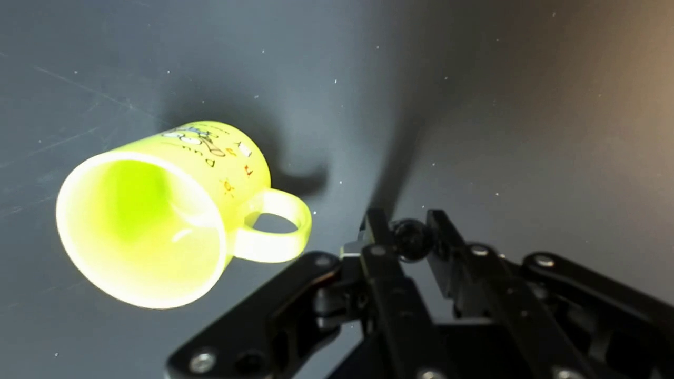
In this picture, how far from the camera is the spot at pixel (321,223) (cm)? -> 28.5 centimeters.
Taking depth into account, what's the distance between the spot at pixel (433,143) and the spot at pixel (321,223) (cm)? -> 9.8 centimeters.
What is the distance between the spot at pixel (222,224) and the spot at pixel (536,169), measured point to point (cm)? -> 20.4 centimeters.
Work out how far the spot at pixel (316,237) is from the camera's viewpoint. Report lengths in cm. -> 29.0 centimeters.
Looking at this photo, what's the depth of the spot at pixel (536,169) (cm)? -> 25.9 centimeters.
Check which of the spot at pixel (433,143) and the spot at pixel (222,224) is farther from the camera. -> The spot at pixel (433,143).
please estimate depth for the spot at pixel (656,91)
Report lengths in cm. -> 23.8 centimeters.
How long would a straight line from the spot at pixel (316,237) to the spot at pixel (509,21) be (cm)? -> 19.0 centimeters.
